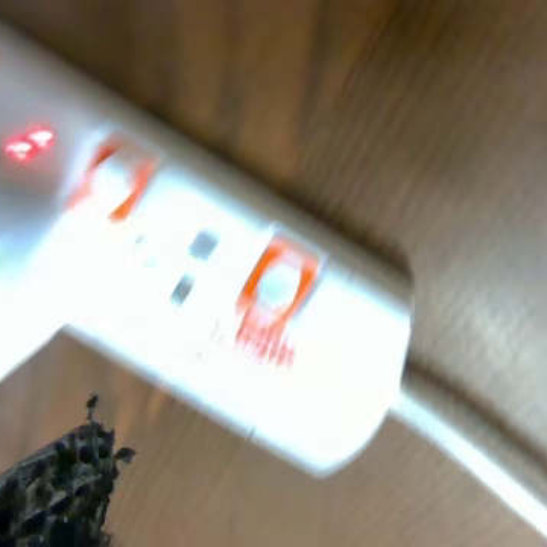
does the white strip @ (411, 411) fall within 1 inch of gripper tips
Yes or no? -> No.
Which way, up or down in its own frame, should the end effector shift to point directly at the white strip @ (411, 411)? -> Down.
